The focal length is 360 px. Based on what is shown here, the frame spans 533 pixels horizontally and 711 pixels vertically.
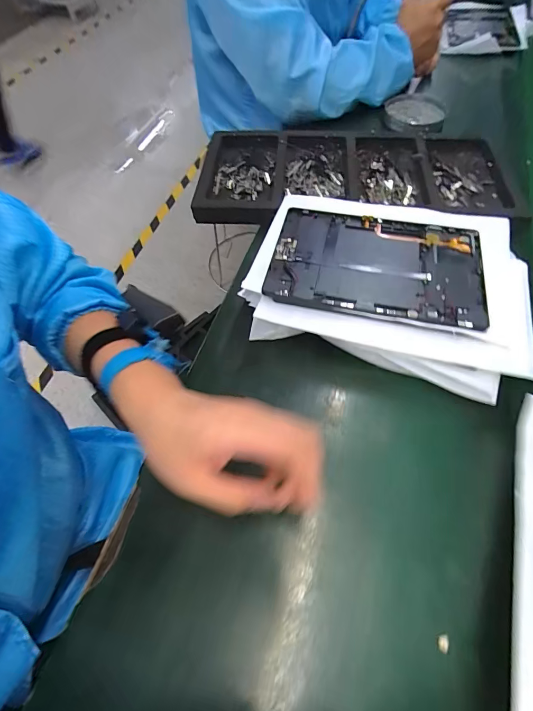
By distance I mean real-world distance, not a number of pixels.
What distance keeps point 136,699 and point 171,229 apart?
1.69 meters

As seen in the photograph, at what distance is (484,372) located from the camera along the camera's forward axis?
35.7 cm

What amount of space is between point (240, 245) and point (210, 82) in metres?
0.76

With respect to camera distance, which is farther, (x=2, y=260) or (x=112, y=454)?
(x=112, y=454)

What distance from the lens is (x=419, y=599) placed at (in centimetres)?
31.3

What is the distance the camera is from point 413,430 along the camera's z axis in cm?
38.2

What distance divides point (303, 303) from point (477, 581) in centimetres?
30.0

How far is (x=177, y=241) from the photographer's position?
5.533 feet

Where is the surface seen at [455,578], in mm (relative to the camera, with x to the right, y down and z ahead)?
(164, 193, 314)

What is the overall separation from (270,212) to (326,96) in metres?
0.38

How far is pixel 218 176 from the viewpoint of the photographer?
2.036ft

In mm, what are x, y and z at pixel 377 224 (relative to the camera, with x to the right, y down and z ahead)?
(140, -165, 455)

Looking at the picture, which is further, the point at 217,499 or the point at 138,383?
the point at 138,383

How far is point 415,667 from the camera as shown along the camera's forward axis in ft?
0.95

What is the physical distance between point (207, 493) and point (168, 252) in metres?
1.62

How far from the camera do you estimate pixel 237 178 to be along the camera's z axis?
61.1 cm

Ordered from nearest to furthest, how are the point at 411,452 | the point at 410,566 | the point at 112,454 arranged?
the point at 410,566
the point at 411,452
the point at 112,454

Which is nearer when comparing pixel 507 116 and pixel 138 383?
pixel 138 383

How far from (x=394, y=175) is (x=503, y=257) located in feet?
0.81

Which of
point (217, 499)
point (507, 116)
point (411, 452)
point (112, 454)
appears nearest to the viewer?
point (217, 499)

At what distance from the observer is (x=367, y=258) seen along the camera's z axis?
1.395ft

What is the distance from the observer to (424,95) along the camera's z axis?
0.71 meters

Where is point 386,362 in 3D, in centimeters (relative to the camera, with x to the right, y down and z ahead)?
(13.3, 0.7, 40.2)
